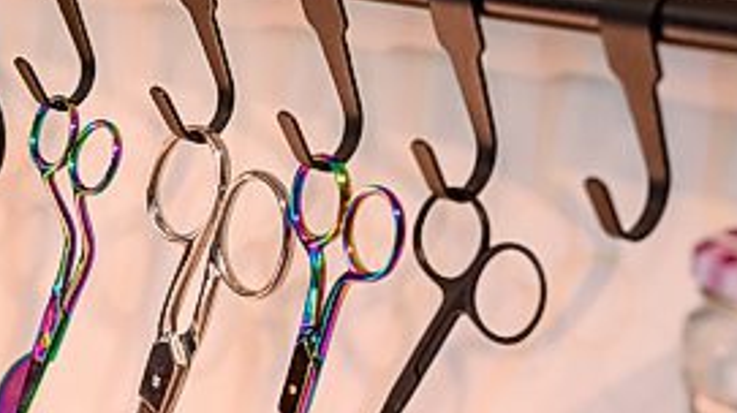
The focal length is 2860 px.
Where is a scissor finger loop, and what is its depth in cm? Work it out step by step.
Location: (224, 235)
Endpoints: (248, 294), (256, 169)
Size in pixels = sqrt((256 - 248)^2 + (294 - 169)^2) = 125 px
Actual size ≈ 4.8 cm
Depth = focal length * actual size / size in pixels = 2860 * 4.8 / 125 = 109.8 cm
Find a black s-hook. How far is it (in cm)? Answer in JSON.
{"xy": [640, 93], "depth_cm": 98.6}
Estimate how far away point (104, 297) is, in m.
1.234
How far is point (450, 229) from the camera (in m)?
1.091
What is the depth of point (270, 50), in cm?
114.7
